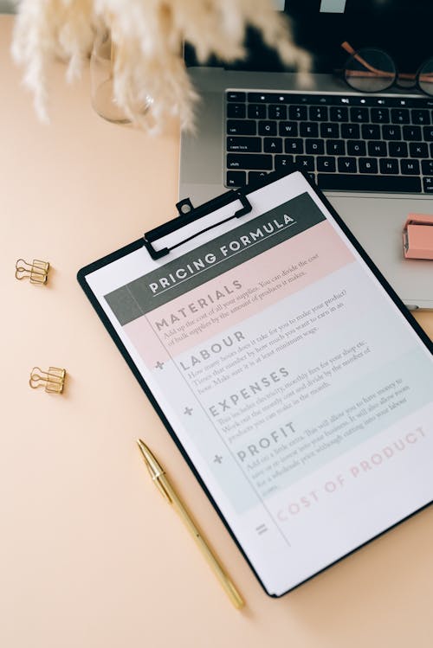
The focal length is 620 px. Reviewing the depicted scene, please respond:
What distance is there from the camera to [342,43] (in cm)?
76

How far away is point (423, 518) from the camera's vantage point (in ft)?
2.10

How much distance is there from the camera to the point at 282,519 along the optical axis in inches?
24.1

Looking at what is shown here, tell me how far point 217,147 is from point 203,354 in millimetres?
265

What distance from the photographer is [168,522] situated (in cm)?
64

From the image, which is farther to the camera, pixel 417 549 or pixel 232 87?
pixel 232 87

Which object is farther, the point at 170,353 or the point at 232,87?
the point at 232,87

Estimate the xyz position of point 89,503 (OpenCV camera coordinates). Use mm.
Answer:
(-133, 189, 648)

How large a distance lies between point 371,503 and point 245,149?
430 millimetres

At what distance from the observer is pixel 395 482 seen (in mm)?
623

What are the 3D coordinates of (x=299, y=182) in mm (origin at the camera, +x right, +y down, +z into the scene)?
(95, -163, 713)

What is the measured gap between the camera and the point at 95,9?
1.64 ft

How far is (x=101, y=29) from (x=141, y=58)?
15 centimetres

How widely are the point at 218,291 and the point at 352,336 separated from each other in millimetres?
152

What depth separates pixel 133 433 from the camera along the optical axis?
67 centimetres

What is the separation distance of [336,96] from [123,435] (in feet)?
1.60

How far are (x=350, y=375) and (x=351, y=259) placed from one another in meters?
0.13

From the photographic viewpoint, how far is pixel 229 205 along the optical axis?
2.30ft

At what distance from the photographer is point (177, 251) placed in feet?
2.25

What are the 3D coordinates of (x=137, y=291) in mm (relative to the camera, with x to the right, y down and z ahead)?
(-86, -35, 674)
